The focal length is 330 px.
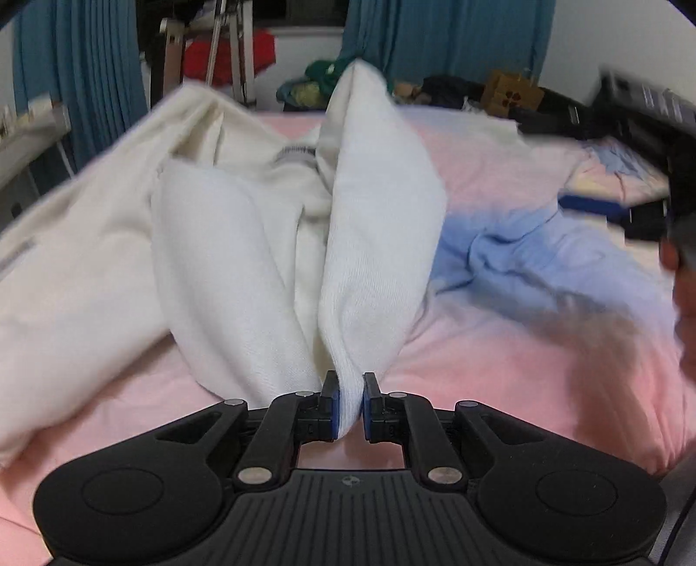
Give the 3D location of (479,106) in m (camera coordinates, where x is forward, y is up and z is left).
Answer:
(1.555, 1.166, -0.733)

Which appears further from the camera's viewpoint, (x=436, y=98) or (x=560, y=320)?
(x=436, y=98)

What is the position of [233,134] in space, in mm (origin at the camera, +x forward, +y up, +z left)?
(401, 245, 174)

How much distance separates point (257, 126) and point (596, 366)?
50.3 centimetres

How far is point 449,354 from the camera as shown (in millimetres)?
216

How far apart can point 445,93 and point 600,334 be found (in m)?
1.446

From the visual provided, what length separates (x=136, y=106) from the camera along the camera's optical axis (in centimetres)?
119.7

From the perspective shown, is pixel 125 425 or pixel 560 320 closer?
pixel 125 425

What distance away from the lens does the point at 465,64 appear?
1486 mm

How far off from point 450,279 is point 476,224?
12.7 cm

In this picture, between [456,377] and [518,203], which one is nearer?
[456,377]

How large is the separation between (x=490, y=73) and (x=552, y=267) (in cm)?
194.0

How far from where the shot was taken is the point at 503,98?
1.479 m

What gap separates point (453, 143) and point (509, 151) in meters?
0.139

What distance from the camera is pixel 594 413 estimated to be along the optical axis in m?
0.193

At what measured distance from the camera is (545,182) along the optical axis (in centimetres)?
47.7

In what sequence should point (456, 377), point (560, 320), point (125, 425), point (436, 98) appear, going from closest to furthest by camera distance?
point (125, 425)
point (456, 377)
point (560, 320)
point (436, 98)

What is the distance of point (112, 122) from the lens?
3.862 feet

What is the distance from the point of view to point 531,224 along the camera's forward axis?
35.8 centimetres

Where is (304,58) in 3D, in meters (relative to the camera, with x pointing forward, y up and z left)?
(1.349, 1.304, 0.263)

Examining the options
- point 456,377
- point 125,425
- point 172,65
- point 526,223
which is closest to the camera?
point 125,425

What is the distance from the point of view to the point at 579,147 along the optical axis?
70.8 cm

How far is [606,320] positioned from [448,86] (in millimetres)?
1462
